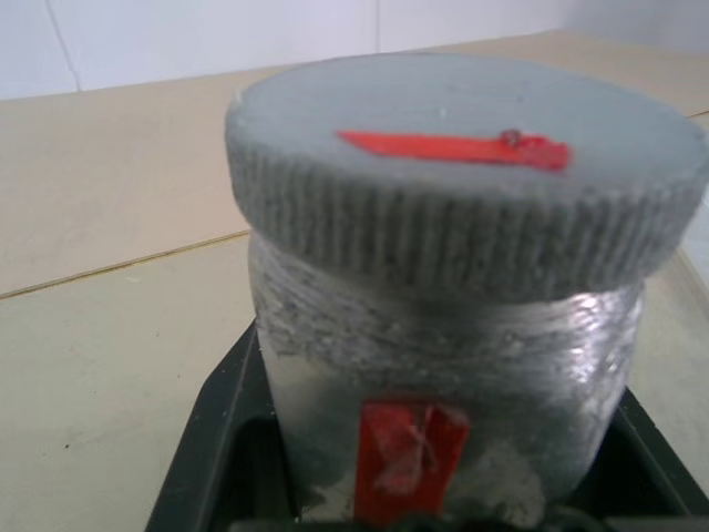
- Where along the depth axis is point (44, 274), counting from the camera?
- 19.3 cm.
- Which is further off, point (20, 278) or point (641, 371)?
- Point (20, 278).
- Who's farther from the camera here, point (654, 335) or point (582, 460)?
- Point (654, 335).
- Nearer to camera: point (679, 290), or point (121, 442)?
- Point (121, 442).
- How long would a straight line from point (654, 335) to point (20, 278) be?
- 26.2 cm.
